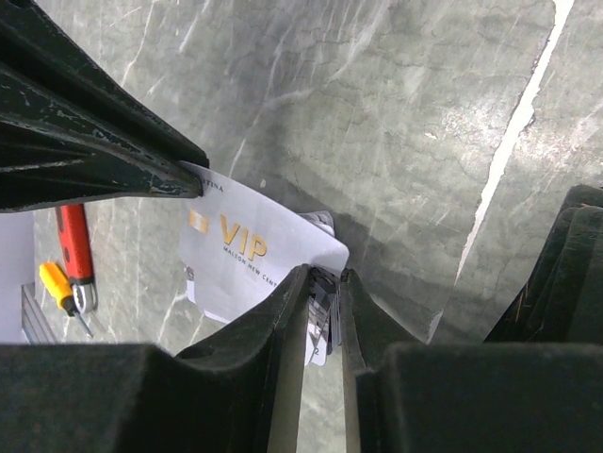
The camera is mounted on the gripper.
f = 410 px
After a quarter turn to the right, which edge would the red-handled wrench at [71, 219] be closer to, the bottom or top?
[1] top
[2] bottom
1
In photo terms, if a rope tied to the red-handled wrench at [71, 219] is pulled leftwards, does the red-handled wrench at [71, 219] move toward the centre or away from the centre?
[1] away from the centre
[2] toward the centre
1
